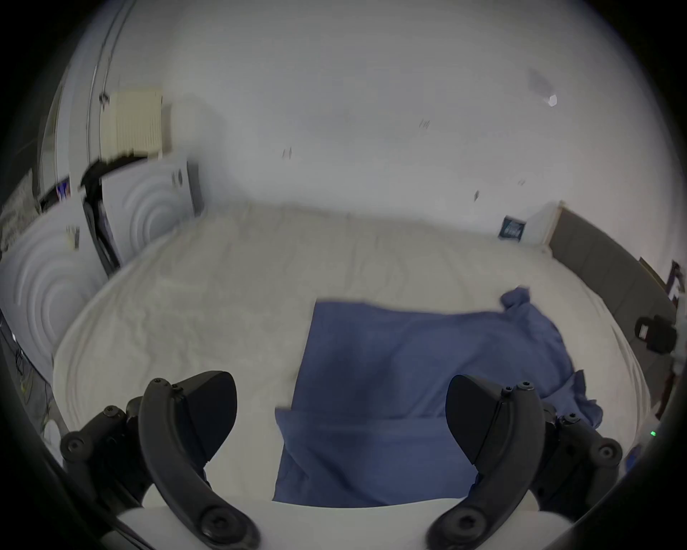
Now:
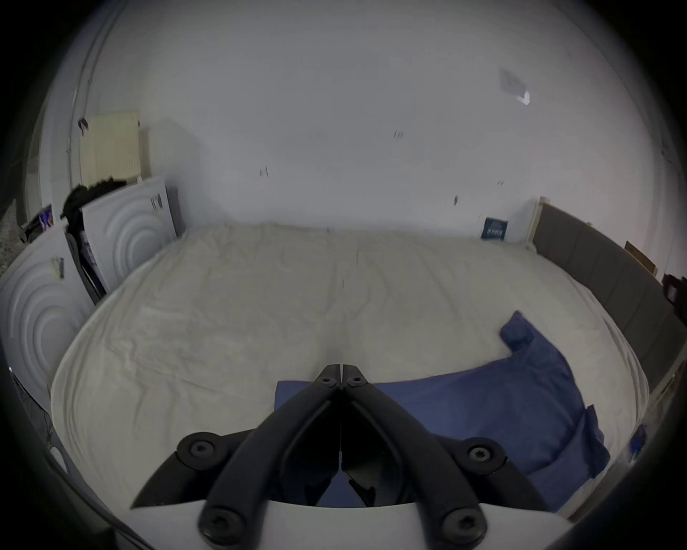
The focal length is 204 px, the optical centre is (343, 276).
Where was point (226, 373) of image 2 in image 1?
[241, 344]
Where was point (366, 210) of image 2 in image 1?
[387, 198]
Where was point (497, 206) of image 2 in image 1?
[516, 206]
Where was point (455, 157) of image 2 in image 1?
[478, 152]
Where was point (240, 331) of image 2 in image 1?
[258, 304]
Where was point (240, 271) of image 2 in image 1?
[259, 248]
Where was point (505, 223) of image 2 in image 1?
[522, 224]
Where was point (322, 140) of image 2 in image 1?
[347, 126]
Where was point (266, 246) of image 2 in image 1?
[286, 226]
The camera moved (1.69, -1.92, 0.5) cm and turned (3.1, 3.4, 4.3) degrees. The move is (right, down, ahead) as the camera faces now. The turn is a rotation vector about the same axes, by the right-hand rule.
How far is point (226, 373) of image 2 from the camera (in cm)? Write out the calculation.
Match in image 1: (241, 344)
Lens distortion: too large to triangulate
Depth by eye: about 28.3 cm
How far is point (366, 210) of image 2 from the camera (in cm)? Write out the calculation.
Match in image 1: (387, 198)
Lens distortion: small
Corrected for the turn = (387, 198) rotated by (-3.1, -3.4, -4.3) degrees = (368, 209)
Shift in x = 368 - 366 = 2 px, too small to triangulate
Depth by eye: about 96.3 cm
